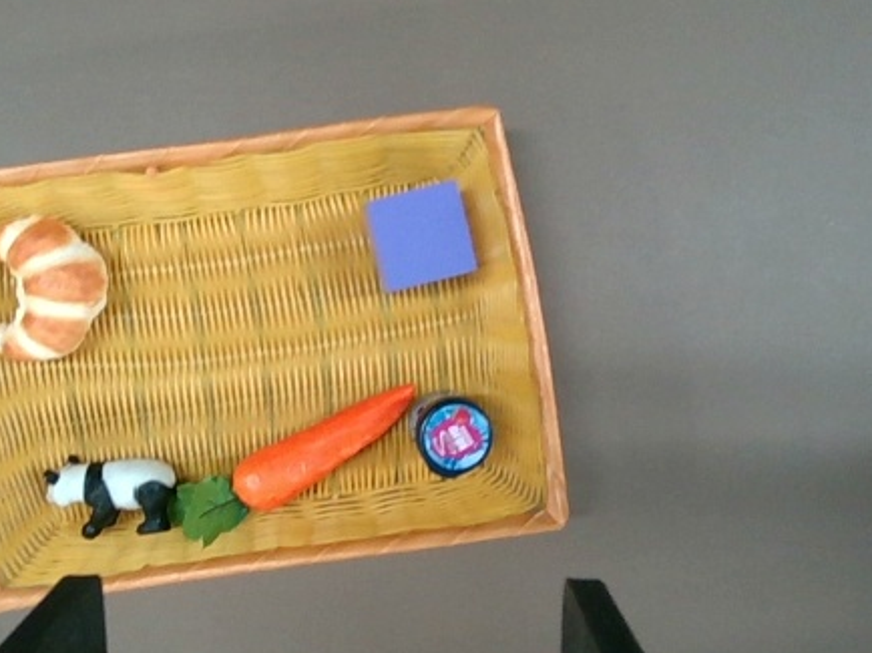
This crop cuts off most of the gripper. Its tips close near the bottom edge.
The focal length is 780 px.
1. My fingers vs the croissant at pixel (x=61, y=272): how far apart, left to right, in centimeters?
20.2 centimeters left, more or less.
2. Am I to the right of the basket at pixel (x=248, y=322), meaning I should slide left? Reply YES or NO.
YES
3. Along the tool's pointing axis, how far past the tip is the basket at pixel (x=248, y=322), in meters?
The basket at pixel (x=248, y=322) is 0.405 meters ahead.
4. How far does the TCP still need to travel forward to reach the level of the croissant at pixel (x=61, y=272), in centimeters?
Looks like 35.5 centimeters.
